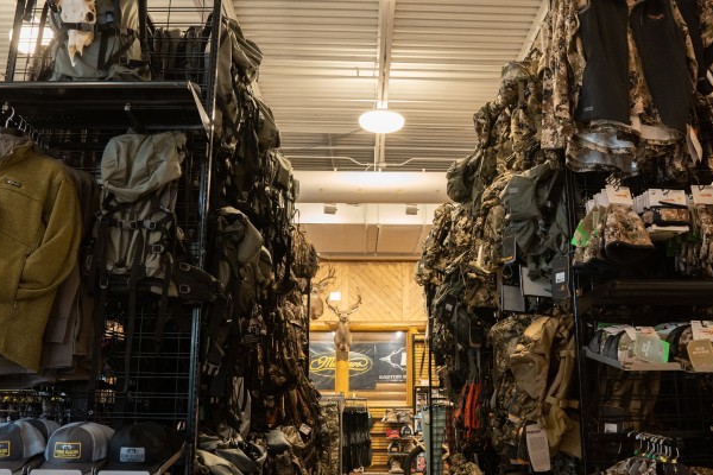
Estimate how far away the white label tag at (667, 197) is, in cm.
285.5
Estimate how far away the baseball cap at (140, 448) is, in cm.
264.3
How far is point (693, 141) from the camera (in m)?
2.980
